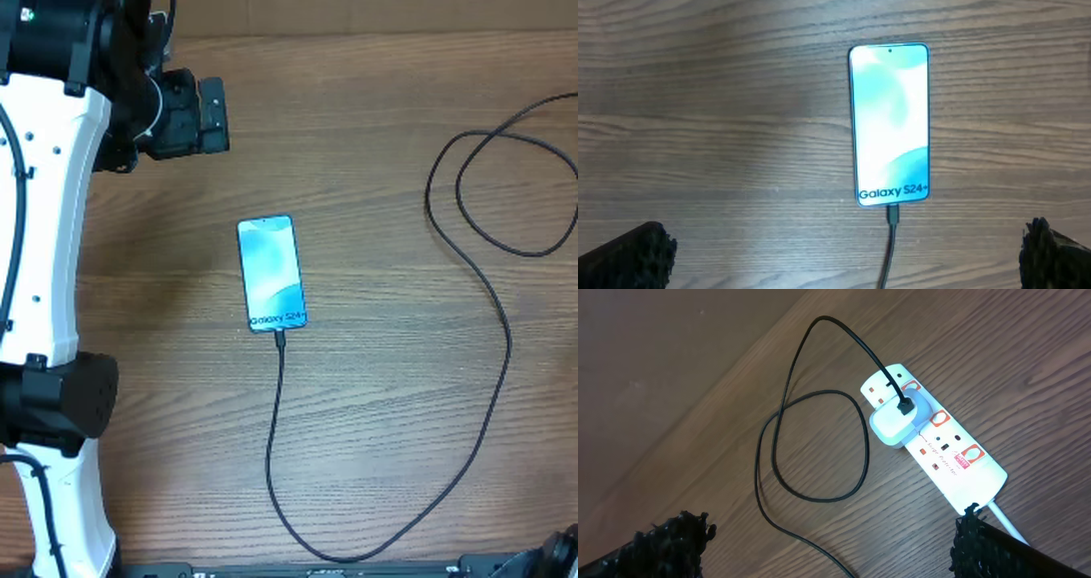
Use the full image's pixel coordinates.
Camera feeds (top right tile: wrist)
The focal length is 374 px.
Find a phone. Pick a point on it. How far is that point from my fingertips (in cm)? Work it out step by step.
Where the fingertips would meet: at (847, 243), depth ≈ 9.5 cm
Phone: at (890, 123), depth ≈ 35.6 cm
Ahead = object depth − fingertip depth = 35.6 − 9.5 = 26.1 cm
Right of the fingertips ≈ 3.8 cm
Down from the fingertips ≈ -2.3 cm
Total distance = √(ahead² + right² + down²) = √(26.1² + 3.8² + (-2.3)²) = 26.5 cm
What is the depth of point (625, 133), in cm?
32.5
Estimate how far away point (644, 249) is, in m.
0.085
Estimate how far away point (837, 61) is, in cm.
34.4
